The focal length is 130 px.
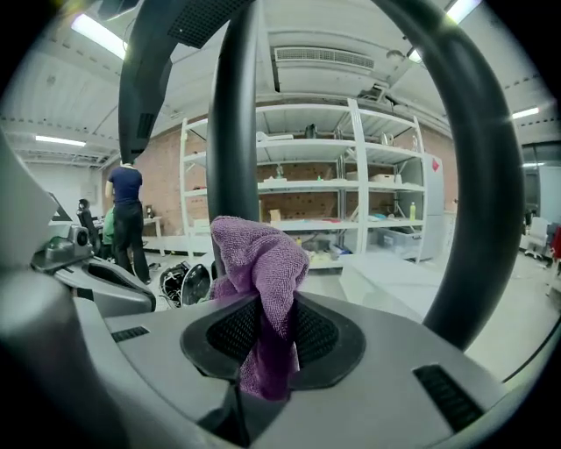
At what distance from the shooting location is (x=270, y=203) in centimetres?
196.4

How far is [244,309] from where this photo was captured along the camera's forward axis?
79mm

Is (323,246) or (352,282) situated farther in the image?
(323,246)

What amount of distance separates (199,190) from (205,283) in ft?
3.200

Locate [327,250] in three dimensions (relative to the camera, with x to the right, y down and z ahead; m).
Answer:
(0.667, 0.333, 1.713)

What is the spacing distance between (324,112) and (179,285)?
2.287 metres

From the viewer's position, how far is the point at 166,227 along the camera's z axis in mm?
2154

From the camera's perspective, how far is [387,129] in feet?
4.317

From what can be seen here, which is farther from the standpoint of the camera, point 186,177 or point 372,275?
point 186,177

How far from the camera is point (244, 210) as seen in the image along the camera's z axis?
117mm

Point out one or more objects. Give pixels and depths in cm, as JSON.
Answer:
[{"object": "purple cloth", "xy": [261, 253], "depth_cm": 10.0}]

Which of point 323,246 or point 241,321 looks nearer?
point 241,321

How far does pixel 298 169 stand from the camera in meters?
1.864

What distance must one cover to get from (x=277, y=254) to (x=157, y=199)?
3.141 m

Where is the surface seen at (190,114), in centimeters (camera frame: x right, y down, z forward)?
(-154.0, -196.7, 167.7)

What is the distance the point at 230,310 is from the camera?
2.77 inches

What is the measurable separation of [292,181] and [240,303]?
1.278 meters

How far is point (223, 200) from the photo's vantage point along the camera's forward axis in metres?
0.111
